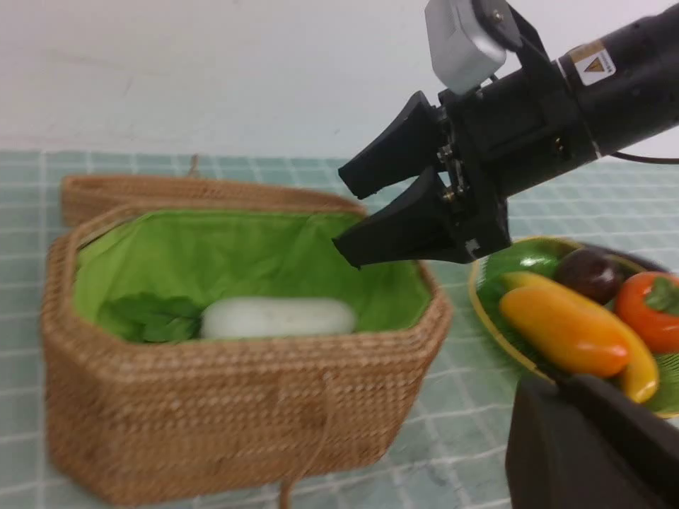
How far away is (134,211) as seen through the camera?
460 millimetres

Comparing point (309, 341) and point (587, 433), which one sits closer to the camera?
point (587, 433)

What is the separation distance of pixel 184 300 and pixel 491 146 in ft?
0.90

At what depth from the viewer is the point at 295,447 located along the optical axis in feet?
1.40

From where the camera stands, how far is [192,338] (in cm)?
48.3

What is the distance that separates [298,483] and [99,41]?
1.677ft

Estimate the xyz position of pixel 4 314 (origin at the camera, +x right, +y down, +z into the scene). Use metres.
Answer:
(-0.281, 0.050, 0.527)

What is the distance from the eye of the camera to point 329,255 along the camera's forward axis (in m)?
0.52

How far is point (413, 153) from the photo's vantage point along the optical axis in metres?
0.40

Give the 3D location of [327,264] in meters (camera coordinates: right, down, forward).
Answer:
(-0.010, 0.008, 0.522)

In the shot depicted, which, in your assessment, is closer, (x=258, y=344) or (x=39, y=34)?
(x=258, y=344)

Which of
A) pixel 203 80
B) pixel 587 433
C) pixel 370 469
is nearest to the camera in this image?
pixel 587 433

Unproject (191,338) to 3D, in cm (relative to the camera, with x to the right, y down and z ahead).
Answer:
(-11.3, 6.4, 48.4)

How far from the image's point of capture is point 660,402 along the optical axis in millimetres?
574

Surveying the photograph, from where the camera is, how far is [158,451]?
0.38 metres

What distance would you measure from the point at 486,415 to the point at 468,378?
43 millimetres

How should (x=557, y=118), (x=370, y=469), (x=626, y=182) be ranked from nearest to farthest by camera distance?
(x=557, y=118) → (x=370, y=469) → (x=626, y=182)

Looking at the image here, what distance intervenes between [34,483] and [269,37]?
53.9 cm

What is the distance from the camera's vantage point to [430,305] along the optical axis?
17.45 inches

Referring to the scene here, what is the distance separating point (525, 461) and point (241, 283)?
17.18 inches

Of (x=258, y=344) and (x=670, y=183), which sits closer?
(x=258, y=344)

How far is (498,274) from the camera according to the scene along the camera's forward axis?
66.5 cm
